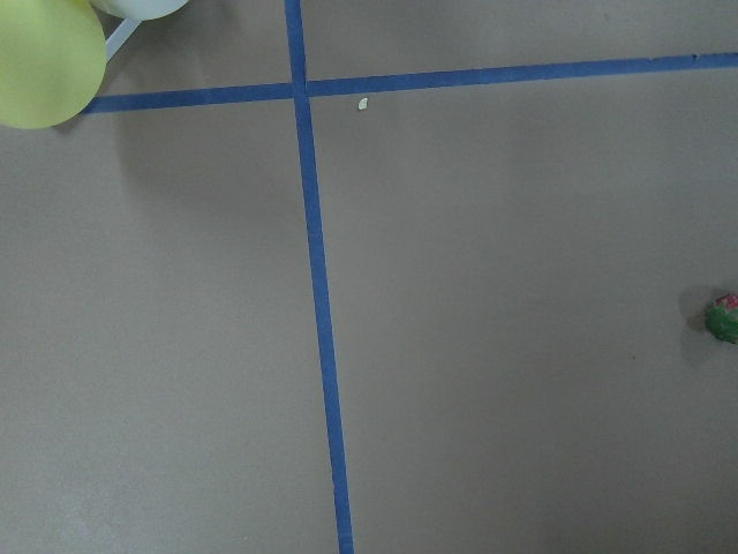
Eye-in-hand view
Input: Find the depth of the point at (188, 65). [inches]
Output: 13.2
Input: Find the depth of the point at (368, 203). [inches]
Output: 13.9
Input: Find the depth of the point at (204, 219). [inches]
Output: 13.6
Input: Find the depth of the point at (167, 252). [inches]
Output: 13.6
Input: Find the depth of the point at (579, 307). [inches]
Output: 14.6
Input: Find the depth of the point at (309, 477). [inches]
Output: 14.4
